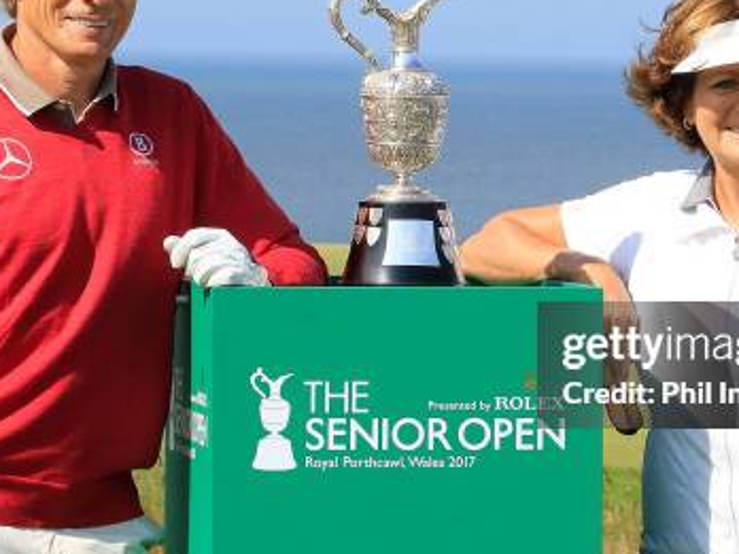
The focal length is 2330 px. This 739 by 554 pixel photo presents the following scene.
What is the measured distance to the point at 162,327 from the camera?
4.19 m

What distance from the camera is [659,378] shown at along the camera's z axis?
13.9ft

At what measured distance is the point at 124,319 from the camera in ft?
13.5

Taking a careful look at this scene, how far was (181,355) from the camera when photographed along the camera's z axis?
13.8 feet

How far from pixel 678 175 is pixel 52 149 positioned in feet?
3.82

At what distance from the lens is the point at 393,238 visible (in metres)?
4.13

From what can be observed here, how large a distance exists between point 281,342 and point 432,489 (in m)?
0.37

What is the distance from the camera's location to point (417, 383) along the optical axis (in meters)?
4.02

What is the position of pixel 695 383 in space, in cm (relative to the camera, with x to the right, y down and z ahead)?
(59, 19, 420)

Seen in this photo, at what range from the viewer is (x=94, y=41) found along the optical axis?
4085 millimetres

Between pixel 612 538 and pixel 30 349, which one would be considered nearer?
pixel 30 349

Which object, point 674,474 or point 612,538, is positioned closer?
point 674,474

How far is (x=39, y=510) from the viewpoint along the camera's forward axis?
165 inches

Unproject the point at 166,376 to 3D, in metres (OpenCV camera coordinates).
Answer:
(-0.37, 0.18, 4.23)

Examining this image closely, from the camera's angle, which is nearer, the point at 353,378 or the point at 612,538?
the point at 353,378

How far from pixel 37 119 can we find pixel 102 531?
2.47 feet

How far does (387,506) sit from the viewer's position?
4.05m

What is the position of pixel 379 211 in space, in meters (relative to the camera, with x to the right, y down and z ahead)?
(0.02, -0.12, 4.16)

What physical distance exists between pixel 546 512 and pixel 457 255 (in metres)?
0.50

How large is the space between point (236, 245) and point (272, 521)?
0.48 m

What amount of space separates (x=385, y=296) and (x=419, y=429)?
0.79 feet
